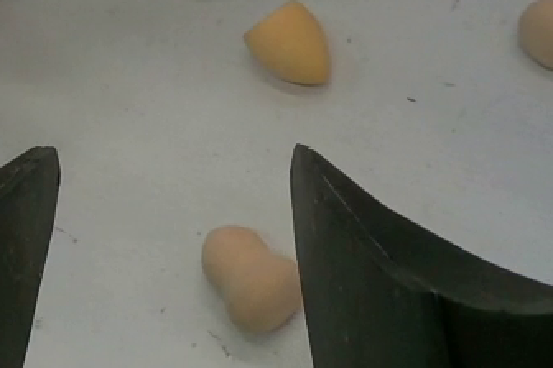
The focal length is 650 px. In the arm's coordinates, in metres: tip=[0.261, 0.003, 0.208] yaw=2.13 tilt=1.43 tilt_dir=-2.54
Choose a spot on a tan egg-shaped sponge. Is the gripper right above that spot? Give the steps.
Tan egg-shaped sponge: pixel (287, 41)
Spot straight below the gripper: (284, 315)
Gap right in the picture ≈ 0.011 m
Gap up in the picture ≈ 0.140 m
Picture right, in the arm's axes = (cos(yaw), sin(yaw)) = (cos(2.13), sin(2.13)) = (-0.531, 0.848)
Picture up, in the arm's axes = (-sin(yaw), cos(yaw)) = (-0.848, -0.531)
Move = gap right × picture right + gap up × picture up = 0.011 × (-0.531, 0.848) + 0.140 × (-0.848, -0.531) = (-0.125, -0.065) m
Goal = tip + move = (0.261, 0.003) + (-0.125, -0.065) = (0.136, -0.062) m
Distance to move = √((-0.125)² + (-0.065)²) = 0.141 m
Lined up (within 0.02 m)? 0.141 ≥ 0.02, so no
